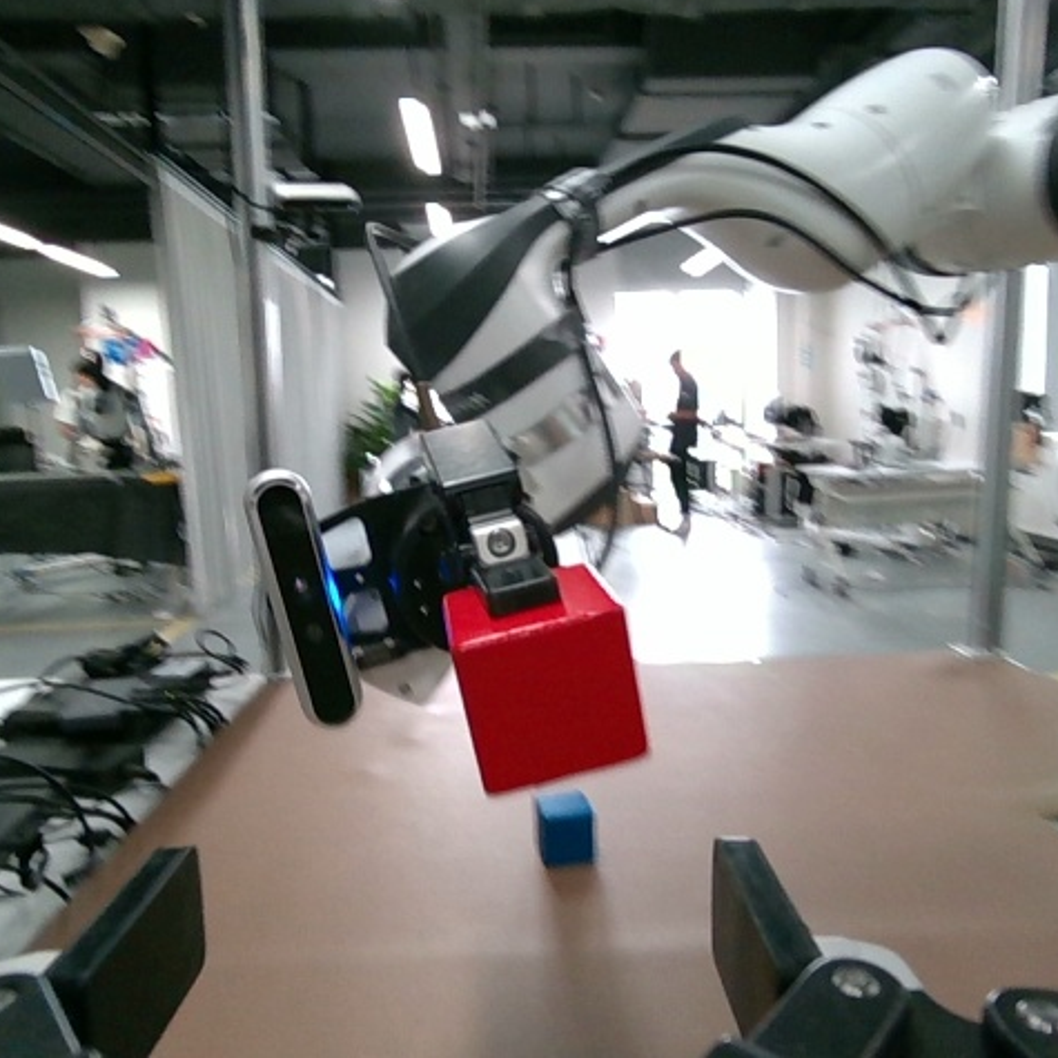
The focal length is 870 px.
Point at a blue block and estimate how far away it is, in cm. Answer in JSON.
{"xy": [564, 827], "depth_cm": 80.3}
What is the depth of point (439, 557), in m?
0.377
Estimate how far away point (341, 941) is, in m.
0.696
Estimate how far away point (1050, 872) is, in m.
0.768
